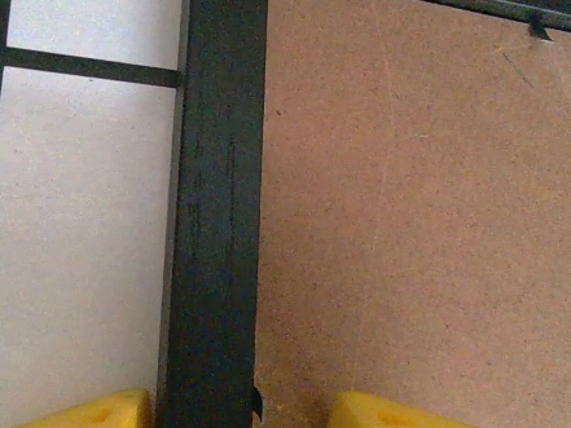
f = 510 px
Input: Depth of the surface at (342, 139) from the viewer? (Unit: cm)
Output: Around 11.5cm.
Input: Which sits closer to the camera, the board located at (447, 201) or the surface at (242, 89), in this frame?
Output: The surface at (242, 89).
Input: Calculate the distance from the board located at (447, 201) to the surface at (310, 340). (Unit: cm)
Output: Around 4.6cm.
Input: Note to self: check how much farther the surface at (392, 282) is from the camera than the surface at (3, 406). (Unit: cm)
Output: Around 2.9cm.
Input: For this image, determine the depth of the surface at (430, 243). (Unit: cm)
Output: Around 11.9cm.
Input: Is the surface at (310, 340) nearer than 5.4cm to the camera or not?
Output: No.
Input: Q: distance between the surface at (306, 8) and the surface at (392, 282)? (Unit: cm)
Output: Around 6.4cm.
